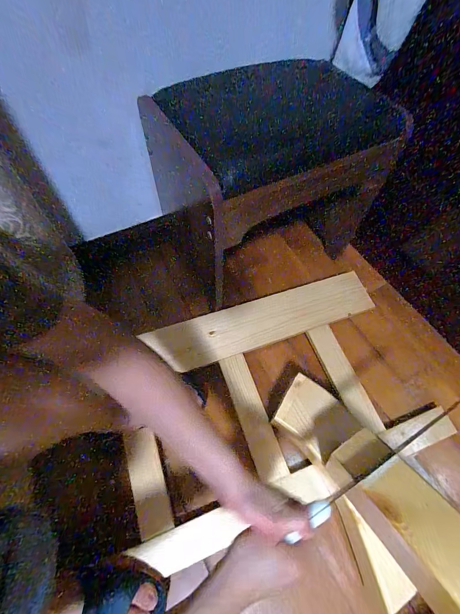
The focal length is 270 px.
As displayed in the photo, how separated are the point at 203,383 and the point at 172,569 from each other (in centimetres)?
30.3

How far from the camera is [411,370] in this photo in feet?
2.110

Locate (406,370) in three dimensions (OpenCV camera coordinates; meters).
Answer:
(0.431, 0.157, 0.648)

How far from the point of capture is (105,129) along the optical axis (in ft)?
1.089

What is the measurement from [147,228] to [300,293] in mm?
381

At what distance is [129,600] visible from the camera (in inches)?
16.00

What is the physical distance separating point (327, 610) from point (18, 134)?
33.53 inches

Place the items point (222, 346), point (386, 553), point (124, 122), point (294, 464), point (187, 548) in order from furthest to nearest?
point (222, 346) → point (294, 464) → point (187, 548) → point (386, 553) → point (124, 122)

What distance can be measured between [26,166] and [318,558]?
2.599 feet

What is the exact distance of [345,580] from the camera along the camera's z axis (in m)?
0.440

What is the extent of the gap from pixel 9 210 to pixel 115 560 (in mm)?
590

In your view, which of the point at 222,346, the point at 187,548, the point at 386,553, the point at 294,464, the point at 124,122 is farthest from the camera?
the point at 222,346

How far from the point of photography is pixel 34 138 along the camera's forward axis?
14.80 inches

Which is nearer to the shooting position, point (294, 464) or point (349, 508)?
point (349, 508)

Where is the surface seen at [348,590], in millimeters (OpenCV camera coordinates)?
(196, 469, 435)

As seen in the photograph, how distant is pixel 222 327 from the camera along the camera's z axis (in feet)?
2.063

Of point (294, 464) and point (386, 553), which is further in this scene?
point (294, 464)

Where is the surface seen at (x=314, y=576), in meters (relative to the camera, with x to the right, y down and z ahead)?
(0.146, 0.462, 0.452)

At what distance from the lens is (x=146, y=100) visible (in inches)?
10.02

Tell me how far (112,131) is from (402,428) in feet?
2.309

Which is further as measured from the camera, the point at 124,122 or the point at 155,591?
the point at 155,591

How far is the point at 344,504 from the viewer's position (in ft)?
1.469

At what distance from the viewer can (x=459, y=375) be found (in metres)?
0.590
